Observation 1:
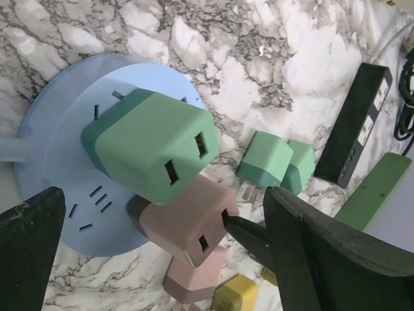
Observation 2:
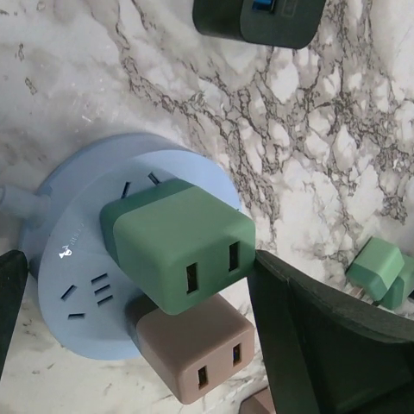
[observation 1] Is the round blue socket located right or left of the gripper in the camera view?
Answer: Left.
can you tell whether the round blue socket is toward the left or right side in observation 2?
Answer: Left.
